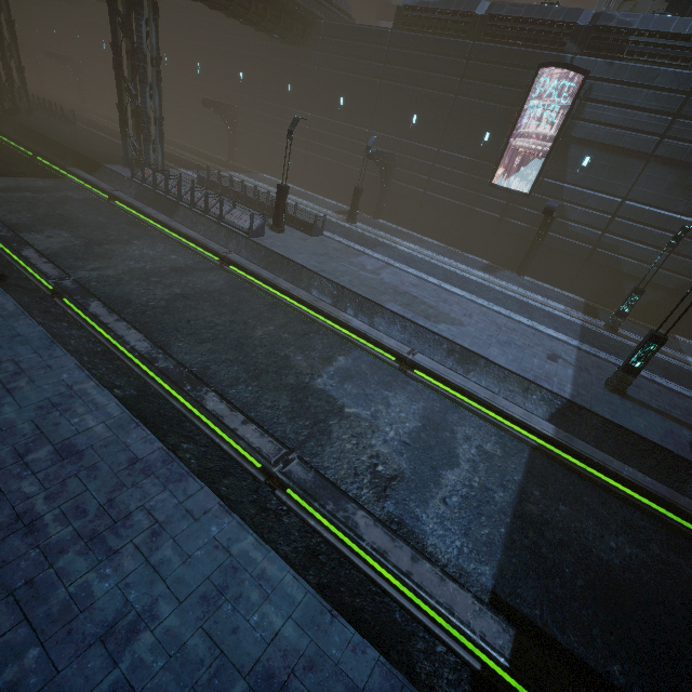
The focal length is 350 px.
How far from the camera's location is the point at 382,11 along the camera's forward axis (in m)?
36.4

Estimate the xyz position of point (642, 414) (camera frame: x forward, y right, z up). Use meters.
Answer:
(11.95, 10.25, -2.37)

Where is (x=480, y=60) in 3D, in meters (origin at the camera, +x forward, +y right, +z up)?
(21.69, 8.44, 17.93)

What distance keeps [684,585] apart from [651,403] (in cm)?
675

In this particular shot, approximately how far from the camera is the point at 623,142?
19.3m

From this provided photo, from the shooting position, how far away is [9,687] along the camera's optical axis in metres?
3.80

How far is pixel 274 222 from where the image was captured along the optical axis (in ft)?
63.3

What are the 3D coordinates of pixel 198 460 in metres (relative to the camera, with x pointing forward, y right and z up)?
(7.47, -3.19, -2.46)

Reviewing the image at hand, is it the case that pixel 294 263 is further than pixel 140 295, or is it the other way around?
pixel 294 263

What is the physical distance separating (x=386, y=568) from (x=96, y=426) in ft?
19.9

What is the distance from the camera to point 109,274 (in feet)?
45.0

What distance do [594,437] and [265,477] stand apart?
1050 centimetres

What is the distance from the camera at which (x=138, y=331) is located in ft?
32.8

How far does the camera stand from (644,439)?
426 inches

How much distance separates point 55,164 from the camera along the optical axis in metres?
23.0

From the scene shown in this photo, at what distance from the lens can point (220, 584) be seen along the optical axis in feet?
16.5

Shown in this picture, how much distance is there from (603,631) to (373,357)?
9.09 meters

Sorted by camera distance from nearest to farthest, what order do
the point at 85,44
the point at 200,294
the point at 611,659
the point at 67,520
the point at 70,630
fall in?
the point at 70,630
the point at 67,520
the point at 611,659
the point at 200,294
the point at 85,44

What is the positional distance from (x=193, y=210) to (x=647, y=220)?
25.8 metres

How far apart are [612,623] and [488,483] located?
3.34 metres

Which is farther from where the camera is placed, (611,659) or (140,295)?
(140,295)

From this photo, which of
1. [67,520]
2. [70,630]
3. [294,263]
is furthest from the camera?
[294,263]

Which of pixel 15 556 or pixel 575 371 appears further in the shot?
pixel 575 371
